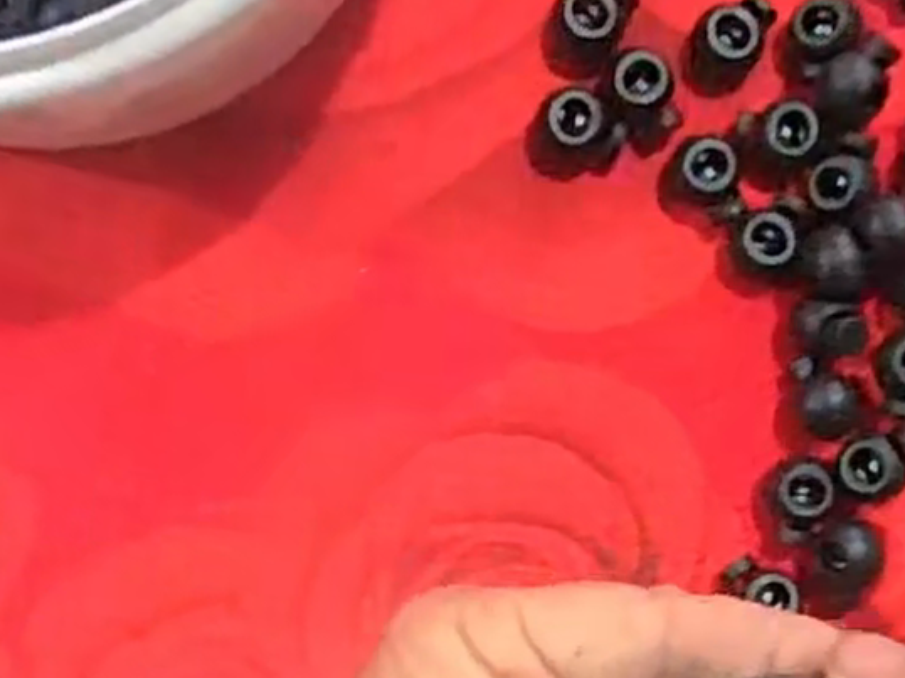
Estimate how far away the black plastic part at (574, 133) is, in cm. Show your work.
Endpoints: (526, 133), (624, 133)
True size: about 2.1 cm
Size in pixels = 624 - 526 = 98 px
Focal length: about 1230 px
Distance from the camera = focal length * true size / size in pixels = 1230 * 2.1 / 98 = 26.4 cm
